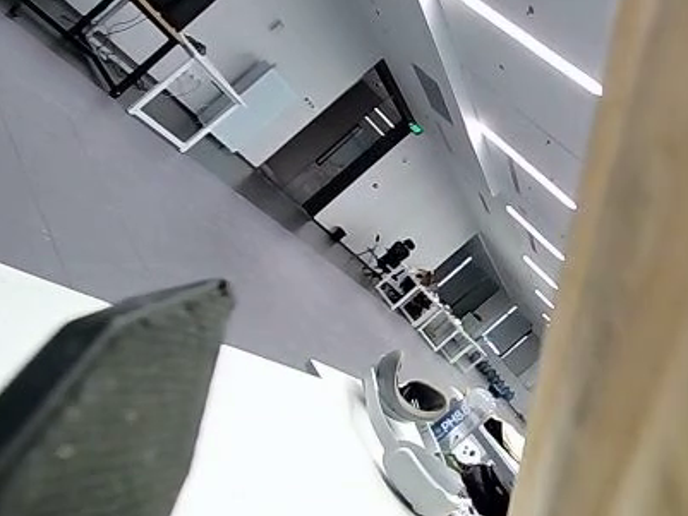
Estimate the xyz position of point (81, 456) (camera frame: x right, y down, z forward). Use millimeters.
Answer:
(-28, 21, 58)

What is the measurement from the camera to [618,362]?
112 mm

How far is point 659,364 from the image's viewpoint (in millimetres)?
100

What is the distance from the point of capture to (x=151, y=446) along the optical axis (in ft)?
0.229

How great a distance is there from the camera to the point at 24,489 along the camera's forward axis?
0.051m

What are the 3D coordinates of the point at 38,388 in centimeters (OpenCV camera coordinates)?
(-3.2, 1.4, 5.8)

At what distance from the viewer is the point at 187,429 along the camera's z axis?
79 mm

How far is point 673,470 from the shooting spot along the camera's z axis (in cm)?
8.0

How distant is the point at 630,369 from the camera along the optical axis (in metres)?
0.107

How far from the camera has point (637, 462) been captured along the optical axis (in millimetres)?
90

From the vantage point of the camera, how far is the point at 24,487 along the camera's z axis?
0.168 feet
